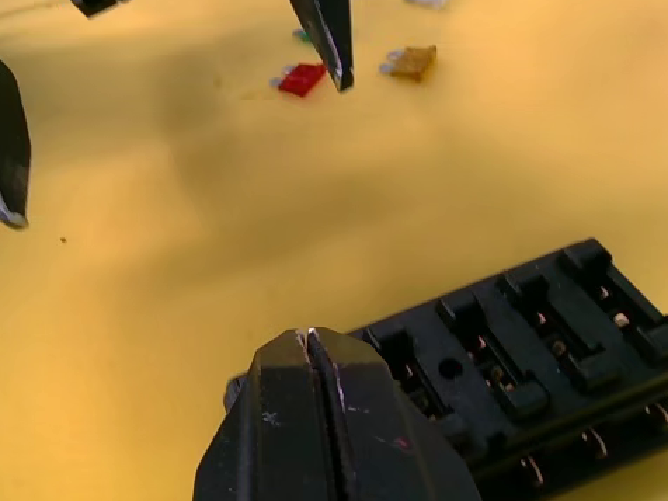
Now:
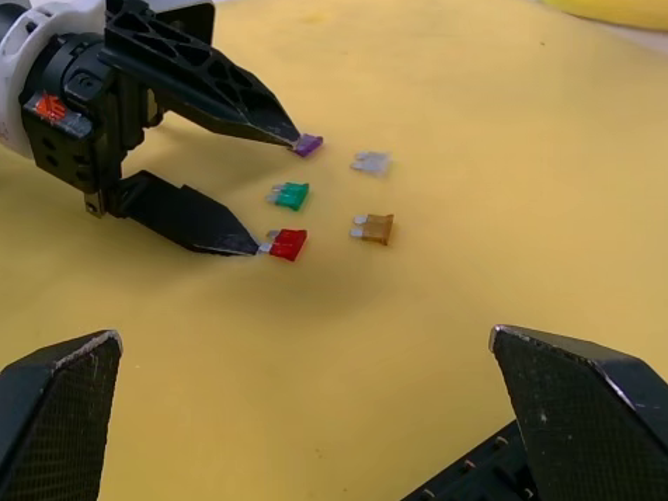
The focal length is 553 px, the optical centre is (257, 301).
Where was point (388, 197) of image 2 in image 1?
[439, 29]
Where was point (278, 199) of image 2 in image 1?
[306, 34]
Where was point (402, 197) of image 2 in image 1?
[457, 29]
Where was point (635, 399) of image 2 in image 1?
on the gripper
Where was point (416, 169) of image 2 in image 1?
out of view
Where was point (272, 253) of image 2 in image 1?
[282, 87]
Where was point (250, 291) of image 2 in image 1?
[245, 125]
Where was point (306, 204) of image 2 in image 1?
hidden
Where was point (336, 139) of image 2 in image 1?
out of view
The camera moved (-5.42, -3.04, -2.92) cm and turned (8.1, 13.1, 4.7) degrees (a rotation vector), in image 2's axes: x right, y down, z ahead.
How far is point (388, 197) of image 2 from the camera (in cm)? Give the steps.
In image 1: (439, 29)
Lens distortion: small
Without the rotation = (439, 29) rotated by (-8.1, -13.1, -4.7) degrees = (283, 122)
Disparity in x = 283 − 388 = -105 px
Pixels from centre = 283 − 257 = 26 px
Depth = (focal length × move right − pixels from centre × move ahead) ÷ disparity = (553 × (-5.42) − 26 × (-2.92)) ÷ (-105) = (-2997.26 − (-75.92)) ÷ (-105) = -2921.34 ÷ (-105) = 27.8 cm
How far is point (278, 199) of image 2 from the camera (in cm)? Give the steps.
In image 1: (306, 34)
Lens distortion: small
Without the rotation = (306, 34) rotated by (-8.1, -13.1, -4.7) degrees = (162, 125)
Disparity in x = 162 − 278 = -116 px
Pixels from centre = 162 − 257 = -95 px
Depth = (focal length × move right − pixels from centre × move ahead) ÷ disparity = (553 × (-5.42) − (-95) × (-2.92)) ÷ (-116) = (-2997.26 − 277.4) ÷ (-116) = -3274.66 ÷ (-116) = 28.2 cm
